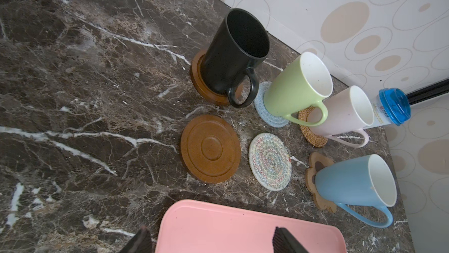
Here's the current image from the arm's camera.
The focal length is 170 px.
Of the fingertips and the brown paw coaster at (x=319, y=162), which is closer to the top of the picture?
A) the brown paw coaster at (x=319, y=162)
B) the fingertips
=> A
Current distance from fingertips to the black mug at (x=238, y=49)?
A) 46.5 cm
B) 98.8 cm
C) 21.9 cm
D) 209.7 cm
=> C
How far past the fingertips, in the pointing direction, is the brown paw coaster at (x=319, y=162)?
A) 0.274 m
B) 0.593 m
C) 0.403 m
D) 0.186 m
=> A
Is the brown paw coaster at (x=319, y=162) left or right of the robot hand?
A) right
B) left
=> A
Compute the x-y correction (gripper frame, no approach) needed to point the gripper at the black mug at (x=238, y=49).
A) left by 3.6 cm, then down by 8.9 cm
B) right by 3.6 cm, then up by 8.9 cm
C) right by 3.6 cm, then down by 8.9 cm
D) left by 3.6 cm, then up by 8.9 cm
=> B
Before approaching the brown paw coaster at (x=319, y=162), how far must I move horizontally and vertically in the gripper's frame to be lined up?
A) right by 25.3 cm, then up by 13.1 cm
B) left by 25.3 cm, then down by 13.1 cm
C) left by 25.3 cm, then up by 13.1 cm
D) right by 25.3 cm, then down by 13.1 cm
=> D
